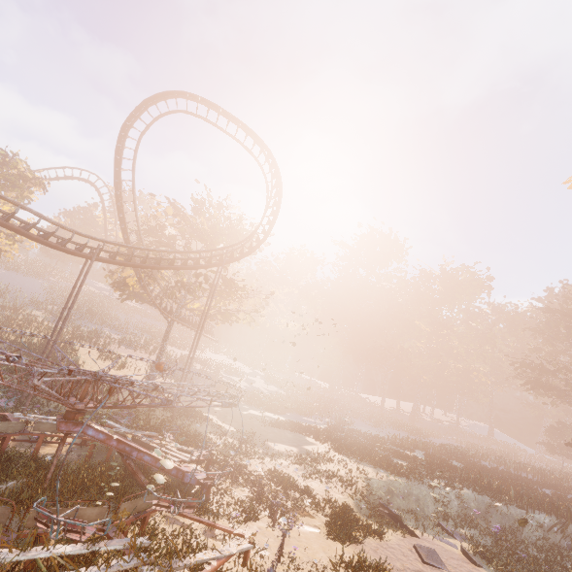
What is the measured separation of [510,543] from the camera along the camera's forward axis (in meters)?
15.0

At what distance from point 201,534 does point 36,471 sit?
5.25 m

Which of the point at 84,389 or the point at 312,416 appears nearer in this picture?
the point at 84,389

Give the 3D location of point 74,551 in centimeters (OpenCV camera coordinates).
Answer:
(-409, 514, 613)

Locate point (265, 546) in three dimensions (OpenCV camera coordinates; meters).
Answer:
(-0.57, 7.49, 8.98)

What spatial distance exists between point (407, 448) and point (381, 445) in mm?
4744

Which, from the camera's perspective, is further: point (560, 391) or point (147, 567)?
point (560, 391)

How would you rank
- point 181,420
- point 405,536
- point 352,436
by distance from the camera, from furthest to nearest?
point 352,436 → point 181,420 → point 405,536

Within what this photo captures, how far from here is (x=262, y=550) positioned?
28.3 feet

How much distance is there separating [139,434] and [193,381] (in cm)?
2253

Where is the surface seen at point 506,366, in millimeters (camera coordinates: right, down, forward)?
(46104, 16890, 63951)

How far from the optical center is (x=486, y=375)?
2748 inches

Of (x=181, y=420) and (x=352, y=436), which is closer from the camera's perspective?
(x=181, y=420)

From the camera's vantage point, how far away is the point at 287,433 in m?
24.8

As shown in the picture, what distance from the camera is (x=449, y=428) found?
73608 mm

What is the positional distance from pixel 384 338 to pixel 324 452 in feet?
140

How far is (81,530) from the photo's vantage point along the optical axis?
18.3 feet

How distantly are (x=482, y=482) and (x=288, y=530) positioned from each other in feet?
65.2

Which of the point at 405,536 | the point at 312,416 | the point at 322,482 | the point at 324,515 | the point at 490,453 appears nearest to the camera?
the point at 324,515

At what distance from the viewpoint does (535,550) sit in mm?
15397

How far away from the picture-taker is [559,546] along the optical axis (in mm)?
16347

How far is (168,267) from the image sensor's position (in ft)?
70.3

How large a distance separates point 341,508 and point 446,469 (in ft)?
53.7
